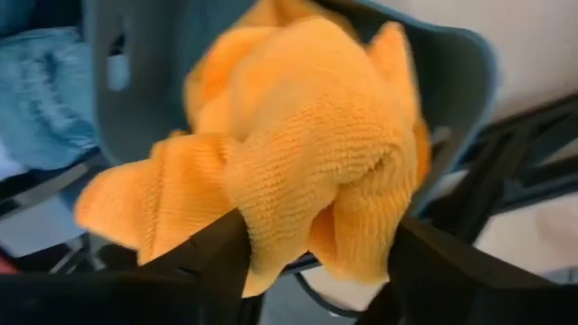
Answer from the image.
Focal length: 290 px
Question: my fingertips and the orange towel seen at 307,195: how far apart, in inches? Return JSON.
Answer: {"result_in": 1.2}

